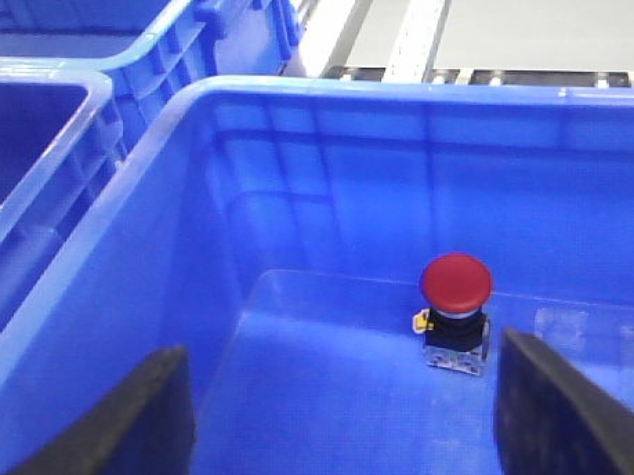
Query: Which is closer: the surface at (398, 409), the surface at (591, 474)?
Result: The surface at (591, 474)
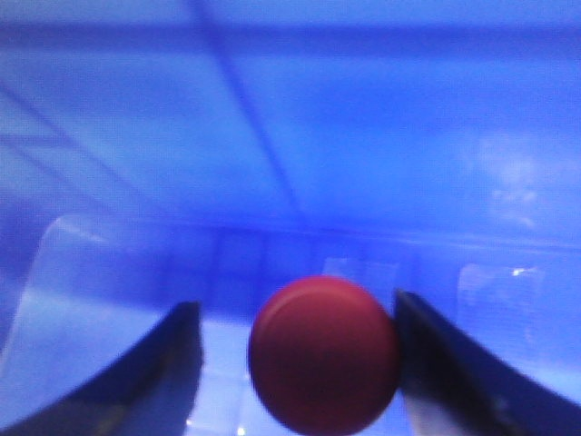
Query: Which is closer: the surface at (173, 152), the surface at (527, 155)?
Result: The surface at (527, 155)
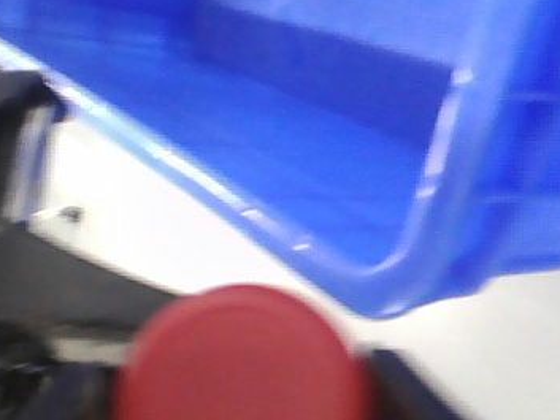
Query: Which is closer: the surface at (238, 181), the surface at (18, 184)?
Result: The surface at (18, 184)
